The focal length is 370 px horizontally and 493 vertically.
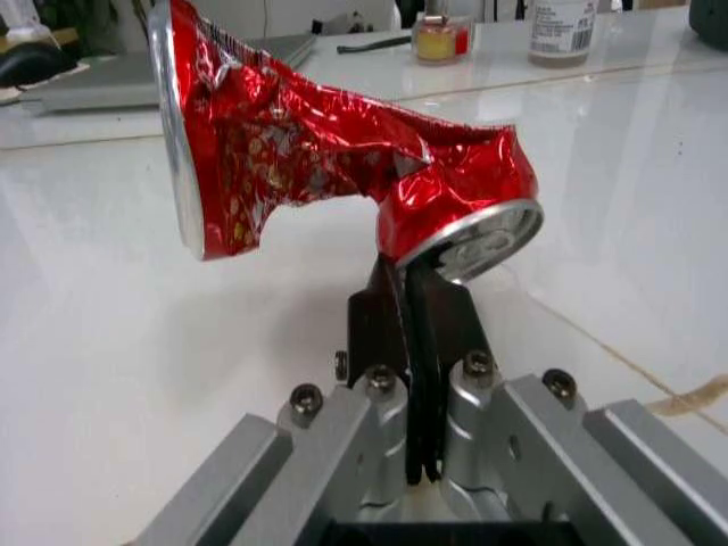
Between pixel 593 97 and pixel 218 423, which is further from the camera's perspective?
pixel 593 97

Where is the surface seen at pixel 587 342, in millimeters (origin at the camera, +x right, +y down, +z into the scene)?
(86, 20, 137)

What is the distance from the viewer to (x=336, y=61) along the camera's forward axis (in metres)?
0.454

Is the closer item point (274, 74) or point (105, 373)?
point (274, 74)

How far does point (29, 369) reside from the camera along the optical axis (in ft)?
0.524

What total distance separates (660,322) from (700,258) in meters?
0.044

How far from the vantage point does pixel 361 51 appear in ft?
1.557

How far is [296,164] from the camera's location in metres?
0.129

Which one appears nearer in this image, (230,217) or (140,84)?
(230,217)

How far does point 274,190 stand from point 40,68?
669mm

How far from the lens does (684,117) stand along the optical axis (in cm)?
25.2

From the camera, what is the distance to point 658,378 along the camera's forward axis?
12.4 centimetres

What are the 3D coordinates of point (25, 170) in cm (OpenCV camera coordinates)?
(-29.3, -6.8, 32.1)

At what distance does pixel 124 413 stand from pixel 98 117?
0.372 m

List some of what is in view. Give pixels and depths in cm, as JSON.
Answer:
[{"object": "crushed red can", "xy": [331, 147], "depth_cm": 12.4}]

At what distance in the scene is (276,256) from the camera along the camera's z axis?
19.5 cm

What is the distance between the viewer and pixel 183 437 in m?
0.130

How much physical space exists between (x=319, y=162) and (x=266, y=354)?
0.063 m
